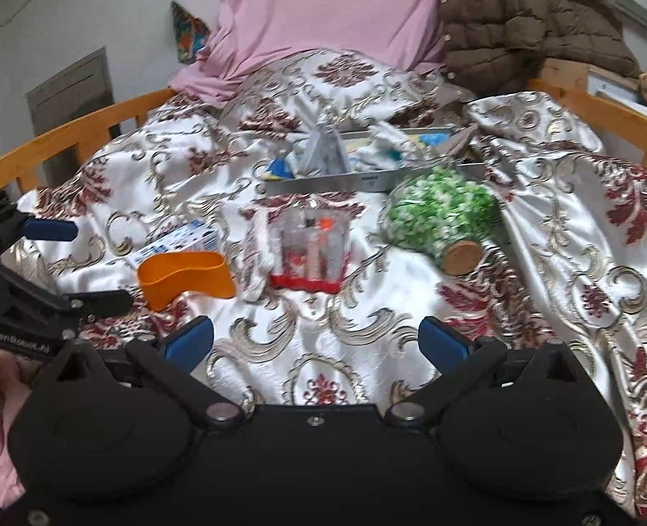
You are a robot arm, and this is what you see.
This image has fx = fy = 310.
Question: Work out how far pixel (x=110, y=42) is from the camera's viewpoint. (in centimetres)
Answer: 106.6 cm

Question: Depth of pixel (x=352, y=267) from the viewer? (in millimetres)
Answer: 348 mm

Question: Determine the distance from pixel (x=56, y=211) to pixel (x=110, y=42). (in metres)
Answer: 1.520 m

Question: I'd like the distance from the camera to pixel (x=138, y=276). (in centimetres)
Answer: 27.0 cm

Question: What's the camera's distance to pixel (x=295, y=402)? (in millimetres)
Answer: 221 mm

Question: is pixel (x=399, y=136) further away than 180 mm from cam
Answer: yes

